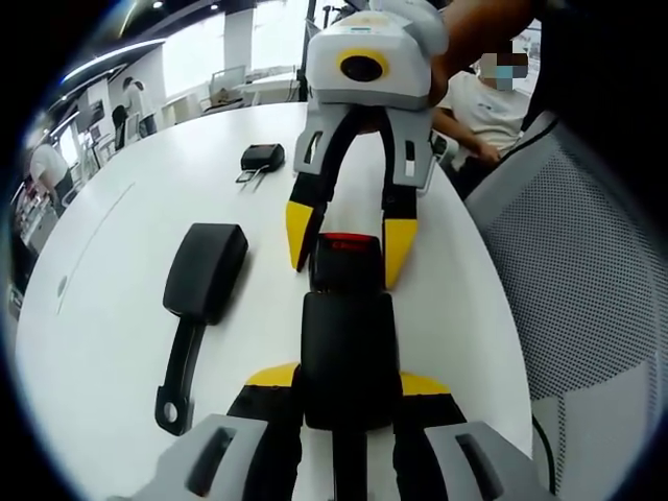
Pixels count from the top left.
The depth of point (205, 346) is 125 mm.
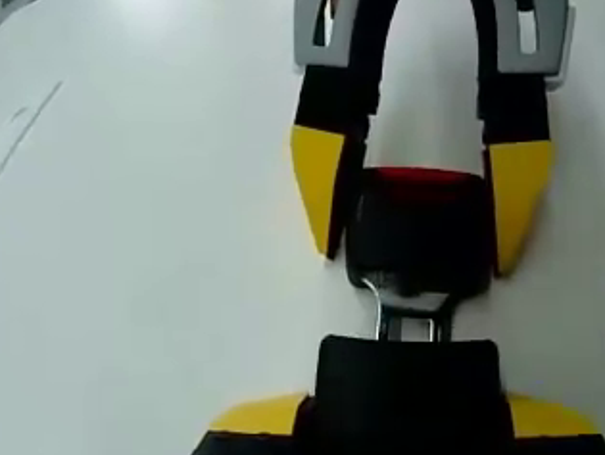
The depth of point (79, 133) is 267 mm.
